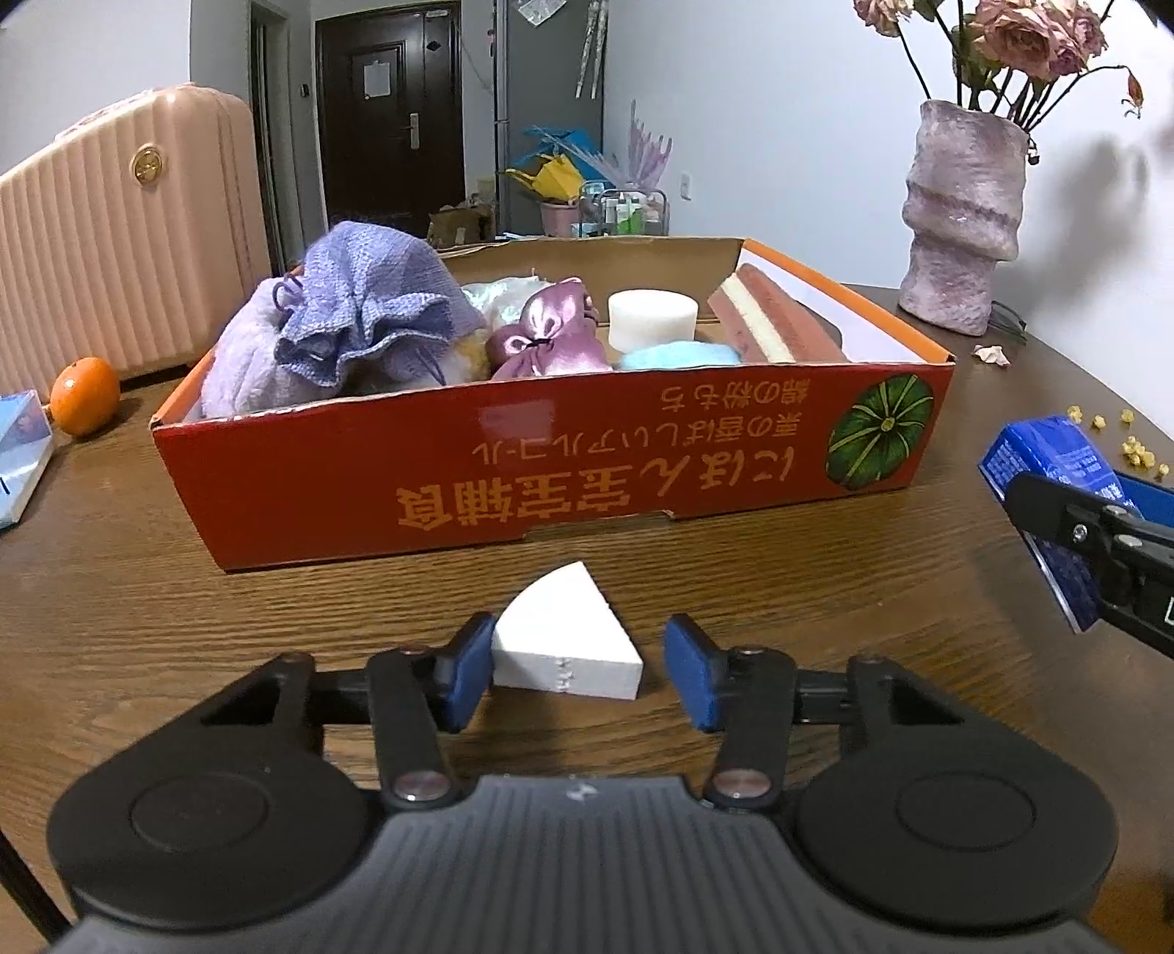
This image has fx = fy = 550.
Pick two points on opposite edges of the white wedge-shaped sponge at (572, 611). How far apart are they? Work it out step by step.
Real size ≈ 4.2 cm
Endpoints: (563, 694), (578, 561)
Size in pixels = √((578 - 563)² + (694 - 561)²) = 134 px
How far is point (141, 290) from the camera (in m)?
0.30
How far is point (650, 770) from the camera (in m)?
0.14
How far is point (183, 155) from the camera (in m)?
0.25
